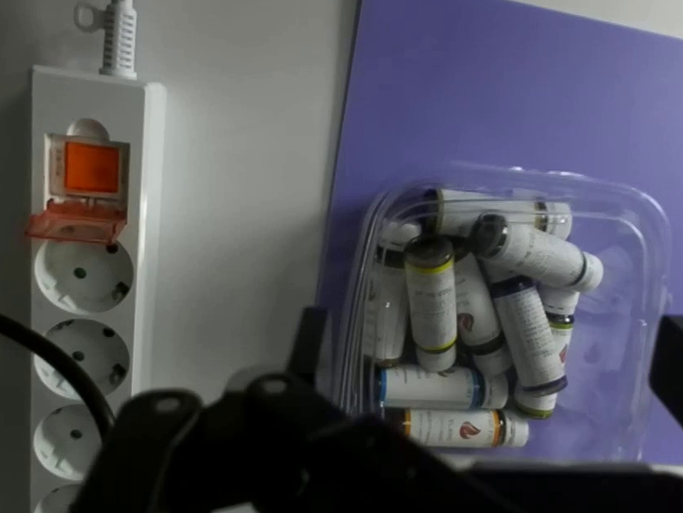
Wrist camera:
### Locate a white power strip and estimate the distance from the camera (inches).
(144, 211), 10.8 inches

